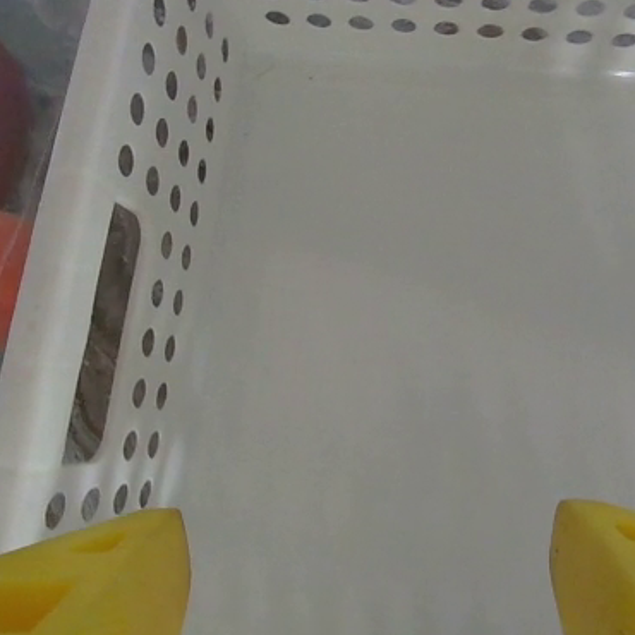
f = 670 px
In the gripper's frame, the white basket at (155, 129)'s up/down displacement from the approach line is 30 millimeters up.
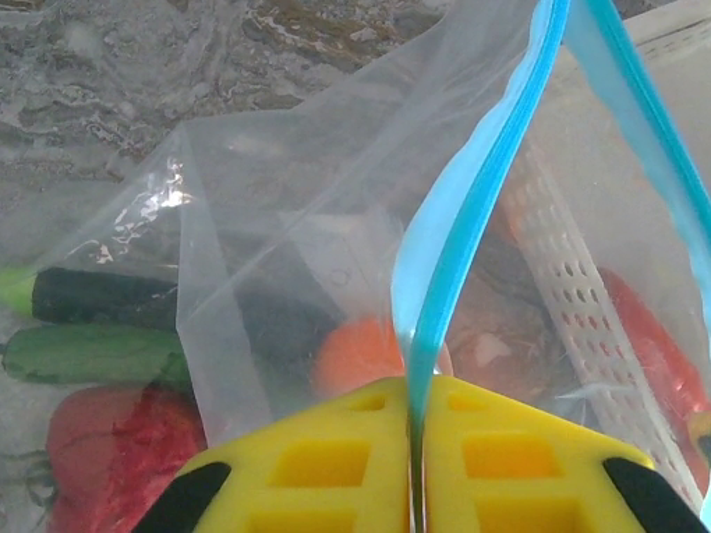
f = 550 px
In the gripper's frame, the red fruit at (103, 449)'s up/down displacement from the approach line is 132 millimeters down.
